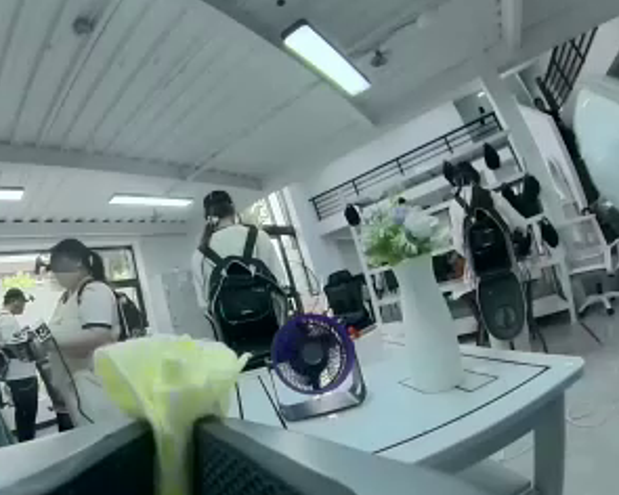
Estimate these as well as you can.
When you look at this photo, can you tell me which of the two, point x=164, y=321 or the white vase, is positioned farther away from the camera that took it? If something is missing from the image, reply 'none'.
Point x=164, y=321
